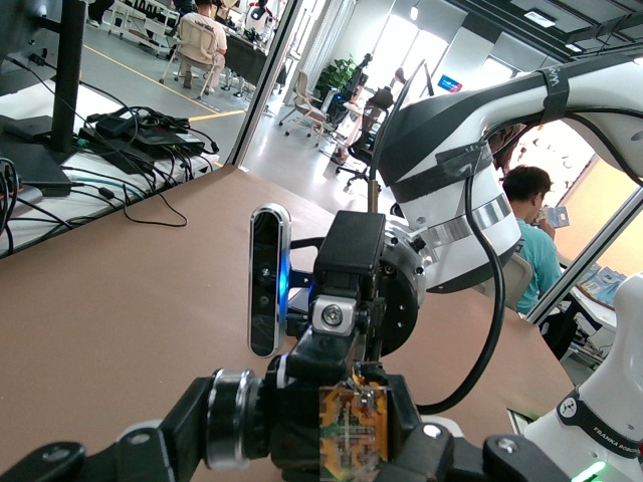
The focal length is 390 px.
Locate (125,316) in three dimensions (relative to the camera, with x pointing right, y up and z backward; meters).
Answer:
(-0.306, -0.110, -0.593)

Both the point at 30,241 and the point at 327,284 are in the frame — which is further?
the point at 30,241

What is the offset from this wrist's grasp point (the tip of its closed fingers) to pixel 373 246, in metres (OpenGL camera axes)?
(0.038, 0.062, -0.061)

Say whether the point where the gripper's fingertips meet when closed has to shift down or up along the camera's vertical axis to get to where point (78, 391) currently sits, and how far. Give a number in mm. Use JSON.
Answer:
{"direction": "down", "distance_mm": 114}

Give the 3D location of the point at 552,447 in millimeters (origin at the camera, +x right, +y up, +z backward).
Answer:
(426, -378, -721)

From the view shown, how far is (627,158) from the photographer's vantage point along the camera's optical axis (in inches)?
15.21

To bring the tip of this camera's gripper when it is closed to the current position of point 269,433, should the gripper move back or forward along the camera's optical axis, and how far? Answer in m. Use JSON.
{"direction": "back", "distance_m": 0.029}

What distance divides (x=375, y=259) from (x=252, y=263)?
0.075 m

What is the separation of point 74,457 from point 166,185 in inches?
41.75

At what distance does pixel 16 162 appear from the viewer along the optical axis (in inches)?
30.67

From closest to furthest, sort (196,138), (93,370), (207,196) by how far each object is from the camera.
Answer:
(93,370) < (207,196) < (196,138)

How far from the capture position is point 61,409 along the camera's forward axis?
1.441ft

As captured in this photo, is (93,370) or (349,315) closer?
(349,315)

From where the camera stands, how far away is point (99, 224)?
760 millimetres

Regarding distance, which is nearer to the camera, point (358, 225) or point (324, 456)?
point (324, 456)

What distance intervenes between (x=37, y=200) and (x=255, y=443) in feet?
2.615

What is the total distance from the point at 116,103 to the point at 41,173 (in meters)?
0.586

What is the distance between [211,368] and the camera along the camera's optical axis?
0.584 metres

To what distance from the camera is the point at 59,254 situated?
25.20 inches

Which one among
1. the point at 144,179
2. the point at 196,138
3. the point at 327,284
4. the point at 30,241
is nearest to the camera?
the point at 327,284

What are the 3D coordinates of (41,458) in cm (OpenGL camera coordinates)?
(-7.4, -5.6, -10.1)

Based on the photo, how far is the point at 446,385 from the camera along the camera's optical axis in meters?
0.825

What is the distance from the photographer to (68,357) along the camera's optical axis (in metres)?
0.495

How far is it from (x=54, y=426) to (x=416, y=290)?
0.415 meters

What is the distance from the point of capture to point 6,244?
1.985 ft

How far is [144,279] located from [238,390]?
2.020 ft

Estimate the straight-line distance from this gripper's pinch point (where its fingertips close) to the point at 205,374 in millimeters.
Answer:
456
